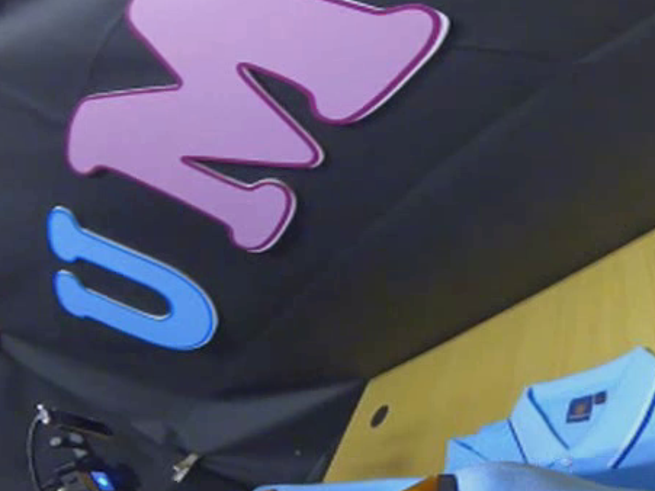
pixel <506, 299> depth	58.7 centimeters.
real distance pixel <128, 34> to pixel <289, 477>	101.5 centimeters.
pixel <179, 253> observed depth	63.0 centimeters.
